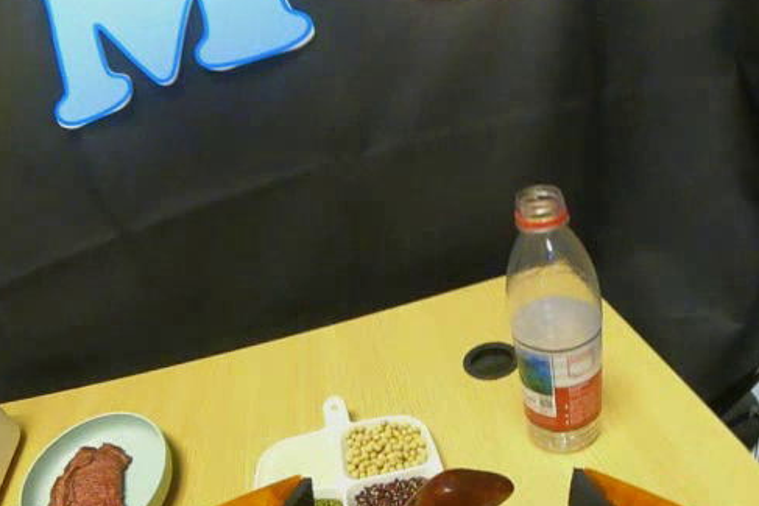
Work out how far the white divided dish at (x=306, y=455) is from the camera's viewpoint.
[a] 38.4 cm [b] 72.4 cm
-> [a] 38.4 cm
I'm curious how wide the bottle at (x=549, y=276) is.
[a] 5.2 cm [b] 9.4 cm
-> [a] 5.2 cm
